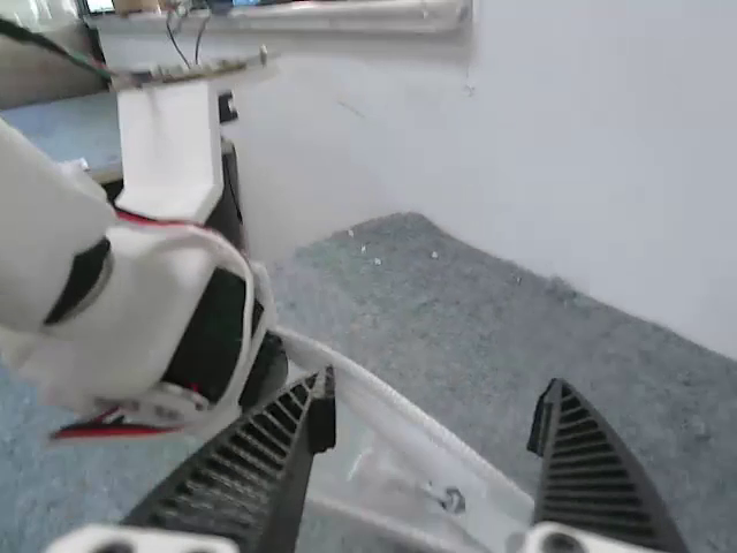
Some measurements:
The depth of pixel <661, 242> is 447 mm.
In this image, the depth of pixel <212, 46> is roughly 1093 mm.
Looking at pixel <637, 110> and pixel <106, 281>, the camera sits closer to pixel <106, 281>.
Of pixel <235, 136> and pixel <392, 304>, the one with the larger depth is pixel <235, 136>.
In the real scene, pixel <212, 46> and pixel <661, 242> are separated by 987 mm, point to point.
The distance from pixel <106, 281> to pixel <637, 110> is 432 mm.
